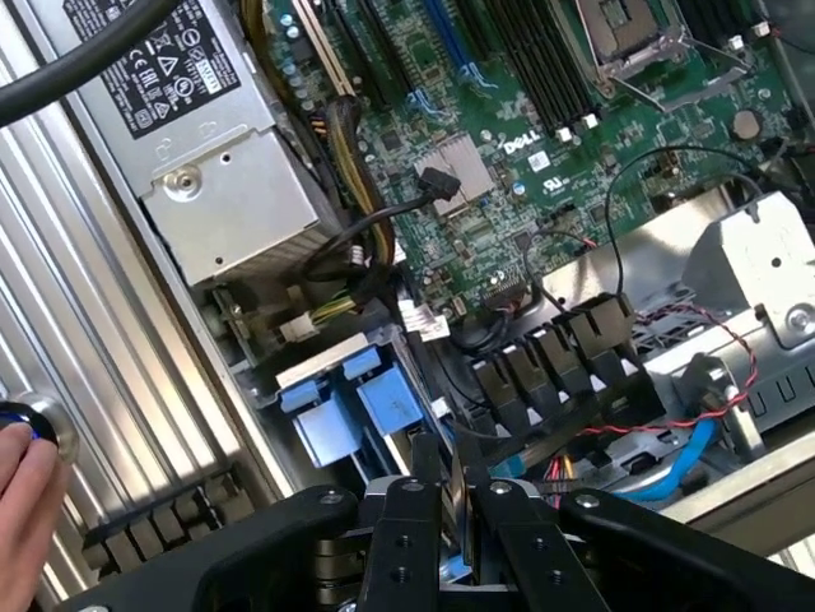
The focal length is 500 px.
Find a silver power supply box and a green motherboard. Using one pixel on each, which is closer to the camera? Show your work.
Silver power supply box: pixel (236, 207), depth ~ 21.1 cm
Green motherboard: pixel (548, 177), depth ~ 36.2 cm
Depths: 21.1 < 36.2
Answer: silver power supply box
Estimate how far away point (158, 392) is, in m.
0.385
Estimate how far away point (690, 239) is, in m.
0.379
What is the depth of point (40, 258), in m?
0.374
